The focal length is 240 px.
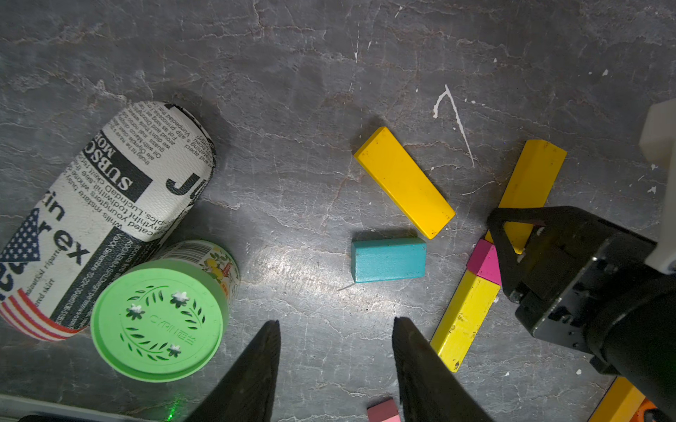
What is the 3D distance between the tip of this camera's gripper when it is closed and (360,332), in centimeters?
13.7

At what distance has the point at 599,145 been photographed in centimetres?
22.3

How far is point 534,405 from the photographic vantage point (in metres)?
0.267

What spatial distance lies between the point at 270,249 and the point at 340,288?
0.068 m

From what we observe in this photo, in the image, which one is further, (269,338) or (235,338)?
(235,338)

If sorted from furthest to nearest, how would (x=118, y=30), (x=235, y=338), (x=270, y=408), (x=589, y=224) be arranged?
(x=235, y=338) > (x=118, y=30) > (x=589, y=224) > (x=270, y=408)

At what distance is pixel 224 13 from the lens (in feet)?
0.520

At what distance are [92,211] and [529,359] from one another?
39.7 cm

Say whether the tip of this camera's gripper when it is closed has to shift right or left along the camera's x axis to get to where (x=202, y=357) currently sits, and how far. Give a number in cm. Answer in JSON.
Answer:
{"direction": "left", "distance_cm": 8.2}

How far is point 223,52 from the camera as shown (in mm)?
162

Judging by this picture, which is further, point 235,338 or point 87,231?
point 235,338

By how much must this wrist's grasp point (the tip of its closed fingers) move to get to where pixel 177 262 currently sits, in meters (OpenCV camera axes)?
(-0.093, -0.018, 0.042)

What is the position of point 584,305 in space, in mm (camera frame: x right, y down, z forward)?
(131, 51, 125)

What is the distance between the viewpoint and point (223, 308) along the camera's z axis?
0.141m

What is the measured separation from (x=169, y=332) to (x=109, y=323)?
30 mm

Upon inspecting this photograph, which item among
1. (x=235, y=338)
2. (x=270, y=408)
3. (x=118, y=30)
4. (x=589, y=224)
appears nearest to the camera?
(x=270, y=408)

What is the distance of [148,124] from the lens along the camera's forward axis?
135mm

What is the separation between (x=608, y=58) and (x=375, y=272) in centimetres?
27.3

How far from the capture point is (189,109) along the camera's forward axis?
0.165 metres

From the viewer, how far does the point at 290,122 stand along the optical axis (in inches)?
6.96

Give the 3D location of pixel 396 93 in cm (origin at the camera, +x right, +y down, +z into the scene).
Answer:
(4.6, -8.0, 18.5)

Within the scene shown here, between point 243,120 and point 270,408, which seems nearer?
point 270,408

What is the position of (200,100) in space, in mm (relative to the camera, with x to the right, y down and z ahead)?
(-95, -67, 165)

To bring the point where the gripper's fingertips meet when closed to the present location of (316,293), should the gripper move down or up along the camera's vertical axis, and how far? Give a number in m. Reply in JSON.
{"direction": "down", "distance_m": 0.023}

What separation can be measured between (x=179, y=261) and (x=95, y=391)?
0.508ft

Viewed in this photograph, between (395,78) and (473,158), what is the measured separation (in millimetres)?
94

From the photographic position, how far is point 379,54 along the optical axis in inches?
7.02
